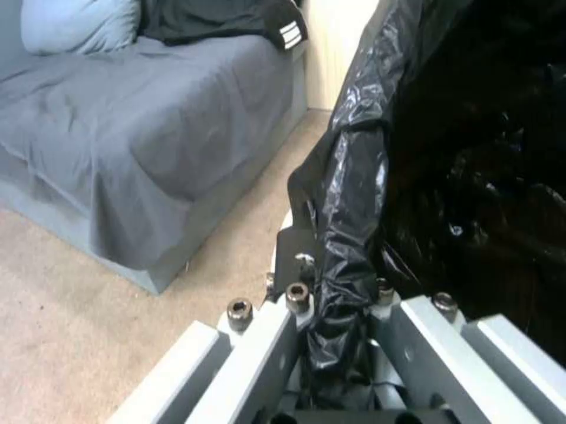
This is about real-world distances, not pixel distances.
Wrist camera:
I want to know how far the spot at pixel (105, 186) is from the spot at pixel (310, 62). No need to be exact. -> 30 inches
For my depth test, please say which of the spot at pixel (310, 62) and the spot at pixel (214, 113) is the farther object. -> the spot at pixel (310, 62)
Please estimate how far the spot at pixel (16, 383) lies from the spot at pixel (206, 283). No need to be exact. -> 15 inches
is the spot at pixel (56, 232) closer than 81 inches to the camera
Answer yes or no. -> yes
Distance from camera to the spot at pixel (16, 383): does it exceed 15 inches? Answer yes or no. -> yes
